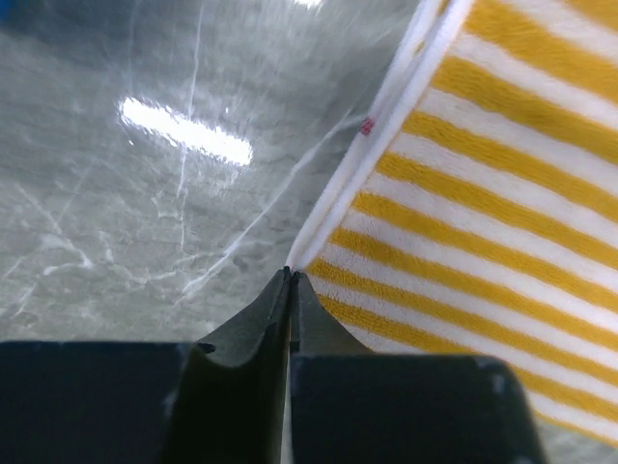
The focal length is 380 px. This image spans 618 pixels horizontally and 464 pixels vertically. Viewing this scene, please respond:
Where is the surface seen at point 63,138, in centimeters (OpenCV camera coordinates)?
(-9.6, -3.8, 14.7)

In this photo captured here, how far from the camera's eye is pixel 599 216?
0.159 m

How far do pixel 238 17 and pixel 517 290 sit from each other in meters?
0.163

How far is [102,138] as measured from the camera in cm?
14.7

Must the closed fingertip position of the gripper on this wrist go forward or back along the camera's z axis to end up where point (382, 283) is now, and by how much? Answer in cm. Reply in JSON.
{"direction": "forward", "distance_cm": 2.1}

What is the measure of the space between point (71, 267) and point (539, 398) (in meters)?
0.247

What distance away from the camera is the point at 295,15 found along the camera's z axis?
0.130 m

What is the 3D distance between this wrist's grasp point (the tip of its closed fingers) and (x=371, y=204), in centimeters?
4.4

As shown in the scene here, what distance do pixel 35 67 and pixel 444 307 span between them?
0.193m

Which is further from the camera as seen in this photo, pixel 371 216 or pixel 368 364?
pixel 371 216

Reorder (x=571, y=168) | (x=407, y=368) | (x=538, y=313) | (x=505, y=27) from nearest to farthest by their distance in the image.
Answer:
(x=407, y=368)
(x=505, y=27)
(x=571, y=168)
(x=538, y=313)

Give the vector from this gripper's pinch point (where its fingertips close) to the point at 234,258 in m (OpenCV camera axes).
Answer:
(-0.027, -0.007, 0.022)

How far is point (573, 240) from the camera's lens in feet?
0.536

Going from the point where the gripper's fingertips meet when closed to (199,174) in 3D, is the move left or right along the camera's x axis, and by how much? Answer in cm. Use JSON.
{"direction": "left", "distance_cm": 3.8}

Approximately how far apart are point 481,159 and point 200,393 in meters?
0.142

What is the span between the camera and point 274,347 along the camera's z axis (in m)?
0.081

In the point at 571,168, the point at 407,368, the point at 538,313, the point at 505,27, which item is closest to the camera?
the point at 407,368

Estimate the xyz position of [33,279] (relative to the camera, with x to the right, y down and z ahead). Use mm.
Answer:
(-129, 21, 176)

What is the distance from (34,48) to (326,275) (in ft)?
0.459

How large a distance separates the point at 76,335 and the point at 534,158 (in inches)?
8.92

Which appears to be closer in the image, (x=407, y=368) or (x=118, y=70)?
(x=407, y=368)

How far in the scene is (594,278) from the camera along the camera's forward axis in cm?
17.2

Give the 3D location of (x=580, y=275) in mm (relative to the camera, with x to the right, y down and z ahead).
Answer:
(125, 19, 171)

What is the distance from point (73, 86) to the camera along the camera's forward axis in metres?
0.139

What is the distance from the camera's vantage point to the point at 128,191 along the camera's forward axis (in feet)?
0.515

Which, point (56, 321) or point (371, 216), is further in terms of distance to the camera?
point (56, 321)

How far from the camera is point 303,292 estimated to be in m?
0.118
